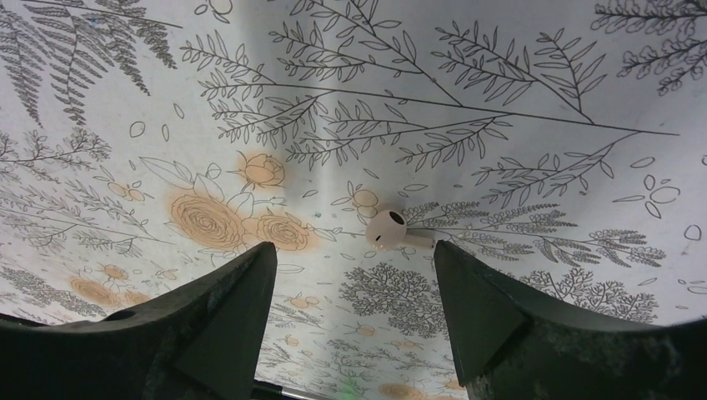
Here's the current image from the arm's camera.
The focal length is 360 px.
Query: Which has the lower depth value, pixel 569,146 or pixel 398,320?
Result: Pixel 569,146
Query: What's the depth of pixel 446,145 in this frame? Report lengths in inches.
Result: Roughly 5.0 inches
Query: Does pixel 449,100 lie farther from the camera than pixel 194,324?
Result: Yes
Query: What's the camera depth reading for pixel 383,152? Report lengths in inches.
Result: Roughly 5.3 inches
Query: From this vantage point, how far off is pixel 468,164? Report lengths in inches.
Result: Roughly 5.1 inches
